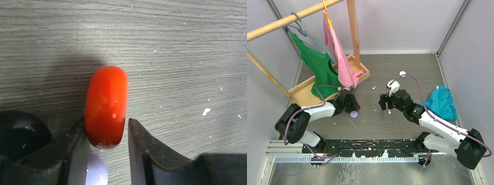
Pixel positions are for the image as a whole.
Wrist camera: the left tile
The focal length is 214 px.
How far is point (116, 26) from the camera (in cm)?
13.8
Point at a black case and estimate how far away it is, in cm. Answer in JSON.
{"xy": [5, 134], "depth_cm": 10.8}
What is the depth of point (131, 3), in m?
0.14
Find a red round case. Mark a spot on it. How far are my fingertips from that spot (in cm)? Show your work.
Where the fingertips would meet: pixel (107, 121), depth: about 14.9 cm
Red round case: pixel (106, 99), depth: about 10.9 cm
Ahead = object depth - fingertip depth = 10.9 - 14.9 = -4.0 cm
Right of the fingertips: about 0.0 cm
Down from the fingertips: about -1.6 cm
Straight-line distance = sqrt(ahead^2 + right^2 + down^2) = sqrt((-4.0)^2 + 0.0^2 + (-1.6)^2) = 4.3 cm
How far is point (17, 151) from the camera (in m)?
0.11
